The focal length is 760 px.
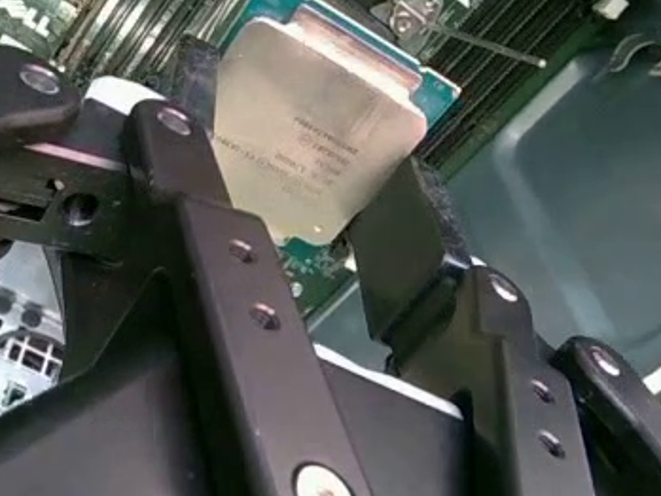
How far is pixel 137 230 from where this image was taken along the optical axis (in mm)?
95

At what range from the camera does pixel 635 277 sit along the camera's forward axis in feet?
0.796

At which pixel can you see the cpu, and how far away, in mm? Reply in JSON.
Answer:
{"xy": [319, 129], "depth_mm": 145}

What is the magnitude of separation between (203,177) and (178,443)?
0.041 metres

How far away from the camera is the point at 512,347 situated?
0.341 ft

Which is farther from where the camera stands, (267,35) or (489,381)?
(267,35)

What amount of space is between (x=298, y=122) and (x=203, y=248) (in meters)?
0.067

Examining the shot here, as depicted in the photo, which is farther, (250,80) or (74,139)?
(250,80)

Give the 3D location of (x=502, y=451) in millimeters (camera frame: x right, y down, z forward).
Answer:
(18, 22, 85)

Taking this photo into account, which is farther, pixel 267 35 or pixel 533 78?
pixel 533 78

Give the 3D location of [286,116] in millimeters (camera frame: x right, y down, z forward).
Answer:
(-8, -25, 143)

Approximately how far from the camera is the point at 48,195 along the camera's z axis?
0.321 feet

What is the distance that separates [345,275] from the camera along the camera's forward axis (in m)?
0.371

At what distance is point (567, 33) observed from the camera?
30.3cm

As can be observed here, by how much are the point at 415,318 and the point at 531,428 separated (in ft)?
0.142

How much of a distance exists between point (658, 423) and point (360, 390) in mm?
48

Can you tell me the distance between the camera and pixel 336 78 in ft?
0.459

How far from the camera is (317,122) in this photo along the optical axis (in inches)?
5.69
